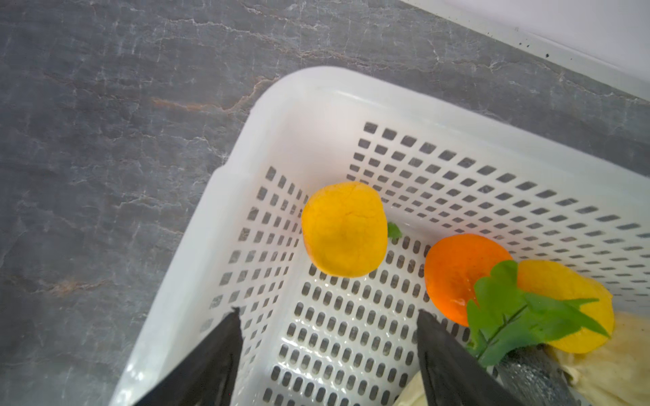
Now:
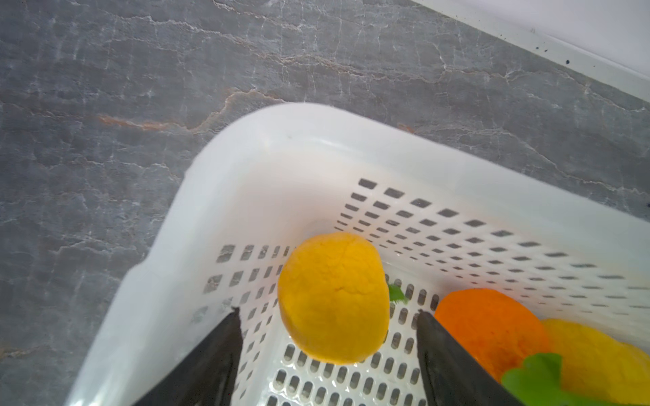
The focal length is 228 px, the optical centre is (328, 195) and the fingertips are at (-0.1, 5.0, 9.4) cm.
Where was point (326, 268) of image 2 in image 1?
[339, 200]
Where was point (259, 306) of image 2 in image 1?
[285, 237]
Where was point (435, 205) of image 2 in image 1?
[419, 141]
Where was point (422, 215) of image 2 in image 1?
[410, 154]
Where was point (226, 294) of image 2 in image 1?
[267, 210]
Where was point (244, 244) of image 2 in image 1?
[281, 174]
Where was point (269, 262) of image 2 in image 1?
[294, 200]
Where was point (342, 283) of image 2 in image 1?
[351, 209]
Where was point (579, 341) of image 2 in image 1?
[541, 270]
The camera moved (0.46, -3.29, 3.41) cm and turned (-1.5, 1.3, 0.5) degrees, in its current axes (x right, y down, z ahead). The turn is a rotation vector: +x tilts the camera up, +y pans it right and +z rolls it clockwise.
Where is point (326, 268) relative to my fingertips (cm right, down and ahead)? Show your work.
Same point in image 1: (339, 200)
Lens distortion: small
Corrected for the turn = (339, 200) rotated by (1.5, -1.3, -0.5) degrees = (334, 194)
Disparity in y = 194 - 268 = -74 px
Pixels from centre = 194 - 195 = -1 px
Depth = (focal length · move down - pixels from centre · move ahead) / disparity = (228 · (-3.29) - (-1) · 3.41) / (-74) = (-750.12 - (-3.41)) / (-74) = -746.71 / (-74) = 10.1 cm
Right of the camera ≈ -0.1 cm
Down from the camera ≈ 3.0 cm
From the fingertips = (right, down, depth) - fingertips = (-0.1, 3.0, 10.1) - (-0.1, 5.0, 9.4) = (0.0, -2.0, 0.7) cm
Would closing now pinch that exact spot? maybe
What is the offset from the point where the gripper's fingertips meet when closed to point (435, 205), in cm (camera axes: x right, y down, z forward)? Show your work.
Same point in image 1: (419, 141)
Lens distortion: small, but non-square pixels can throw off triangulation
Depth by eye ≈ 8.4 cm
Right of the camera = (x - centre x) · depth / focal length = (435 - 328) · 8.4 / 228 = 3.9 cm
Down from the camera = (y - centre y) · depth / focal length = (205 - 195) · 8.4 / 228 = 0.4 cm
From the fingertips = (right, down, depth) - fingertips = (3.9, 0.4, 8.4) - (-0.1, 5.0, 9.4) = (4.0, -4.6, -1.0) cm
Would closing now pinch that exact spot? no
